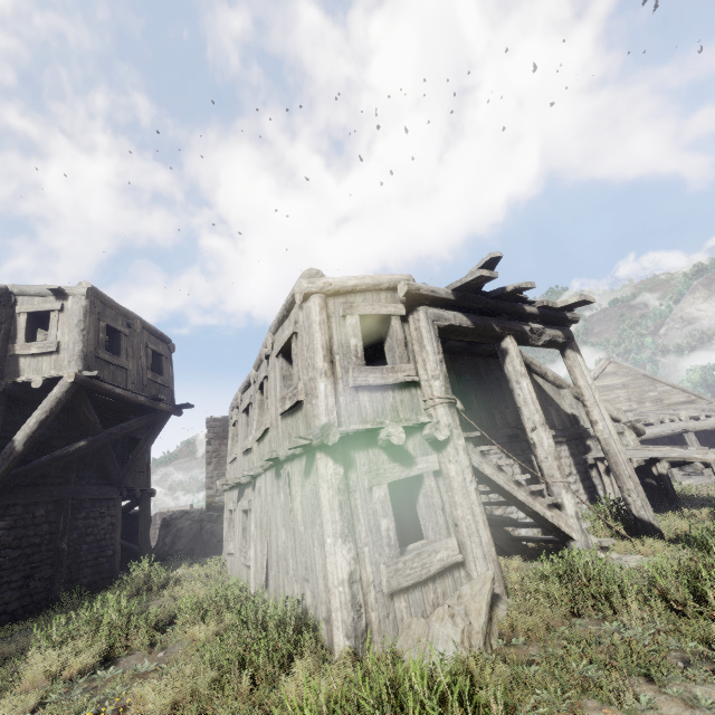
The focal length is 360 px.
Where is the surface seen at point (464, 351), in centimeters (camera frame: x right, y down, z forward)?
(299, -17, 1002)

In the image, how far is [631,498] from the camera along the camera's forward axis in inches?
297

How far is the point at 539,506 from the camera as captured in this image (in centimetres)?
623

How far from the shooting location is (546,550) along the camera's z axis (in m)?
7.71

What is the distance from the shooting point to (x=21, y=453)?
910 cm

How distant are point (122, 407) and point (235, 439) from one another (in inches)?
170

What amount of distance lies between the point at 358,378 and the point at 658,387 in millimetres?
20405

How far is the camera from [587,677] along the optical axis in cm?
329

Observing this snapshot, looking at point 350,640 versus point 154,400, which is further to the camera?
point 154,400

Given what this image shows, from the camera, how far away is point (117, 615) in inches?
245

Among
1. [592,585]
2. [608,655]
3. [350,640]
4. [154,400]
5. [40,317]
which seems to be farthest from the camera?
[154,400]

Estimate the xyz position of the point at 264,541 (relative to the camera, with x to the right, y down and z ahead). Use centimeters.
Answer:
(-187, 368, 715)

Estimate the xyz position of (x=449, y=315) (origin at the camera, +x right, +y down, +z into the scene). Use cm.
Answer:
(181, -82, 703)

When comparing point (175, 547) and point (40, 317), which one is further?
point (175, 547)

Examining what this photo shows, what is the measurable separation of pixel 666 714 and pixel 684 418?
57.8 feet

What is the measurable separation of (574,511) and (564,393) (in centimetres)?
591

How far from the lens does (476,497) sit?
18.5ft

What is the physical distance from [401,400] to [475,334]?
2.40 metres

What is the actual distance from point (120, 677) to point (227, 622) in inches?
60.2

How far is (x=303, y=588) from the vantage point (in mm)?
5410

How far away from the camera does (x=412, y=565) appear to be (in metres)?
4.88

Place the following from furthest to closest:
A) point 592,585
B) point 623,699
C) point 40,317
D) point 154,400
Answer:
point 154,400
point 40,317
point 592,585
point 623,699

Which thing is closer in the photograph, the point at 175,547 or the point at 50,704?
the point at 50,704
